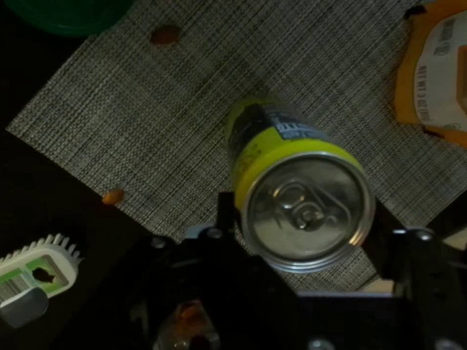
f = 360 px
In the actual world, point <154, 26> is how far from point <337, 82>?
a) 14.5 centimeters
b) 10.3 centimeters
a
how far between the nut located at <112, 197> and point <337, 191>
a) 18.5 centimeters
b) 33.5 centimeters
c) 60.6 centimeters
a
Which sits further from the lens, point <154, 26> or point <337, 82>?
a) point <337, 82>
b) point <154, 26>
a
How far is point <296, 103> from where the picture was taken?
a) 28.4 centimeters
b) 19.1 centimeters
a
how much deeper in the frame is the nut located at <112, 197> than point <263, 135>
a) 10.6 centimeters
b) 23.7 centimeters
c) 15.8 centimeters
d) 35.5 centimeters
a
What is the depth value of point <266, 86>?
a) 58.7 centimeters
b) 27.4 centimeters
b
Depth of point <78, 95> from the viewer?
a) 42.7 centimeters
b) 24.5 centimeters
b
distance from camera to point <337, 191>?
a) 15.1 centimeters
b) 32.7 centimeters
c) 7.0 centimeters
a
